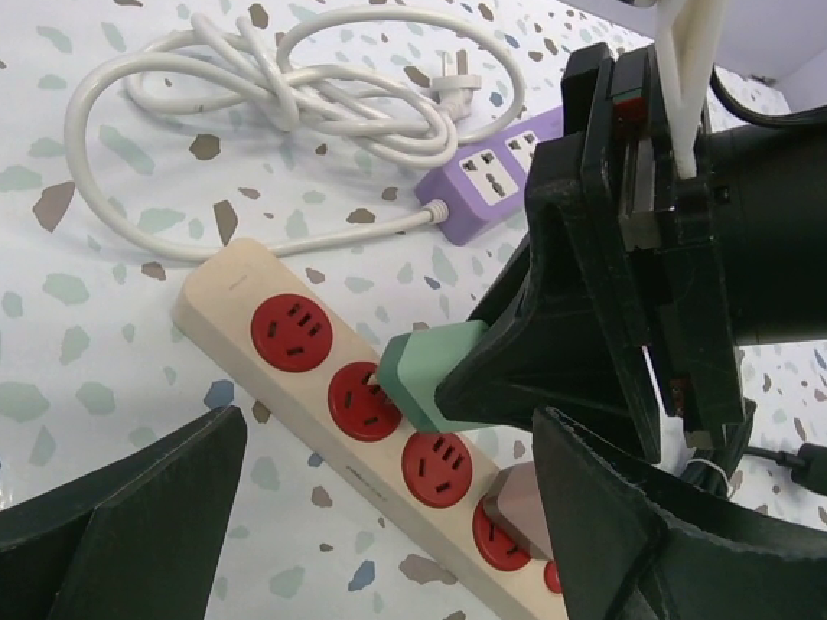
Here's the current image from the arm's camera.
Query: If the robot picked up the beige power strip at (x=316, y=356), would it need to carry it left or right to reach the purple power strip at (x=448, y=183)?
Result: right
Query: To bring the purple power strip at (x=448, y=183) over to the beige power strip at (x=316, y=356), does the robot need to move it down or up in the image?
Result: down
